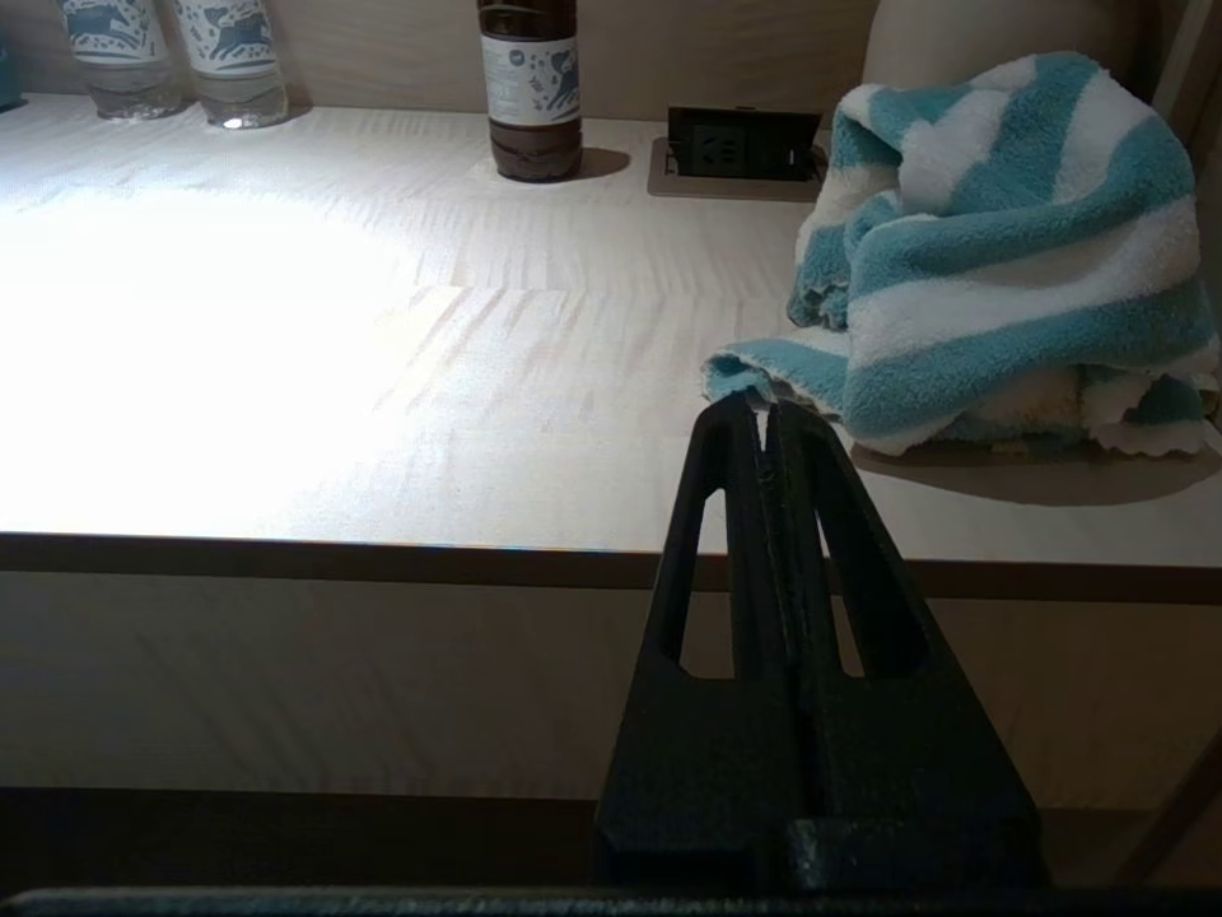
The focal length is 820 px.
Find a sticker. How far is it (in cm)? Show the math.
Position in the image: (532, 78)
Edges: (486, 81), (578, 81)
Span in pixels = 578 - 486 = 92 px
True span ≈ 6.0 cm
Distance from the camera = focal length · true span / span in pixels = 820 · 6.0 / 92 = 53.5 cm
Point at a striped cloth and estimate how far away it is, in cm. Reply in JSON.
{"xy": [1002, 307], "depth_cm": 30.2}
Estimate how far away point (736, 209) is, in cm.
55.1
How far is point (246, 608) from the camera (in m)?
0.308
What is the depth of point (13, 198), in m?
0.517
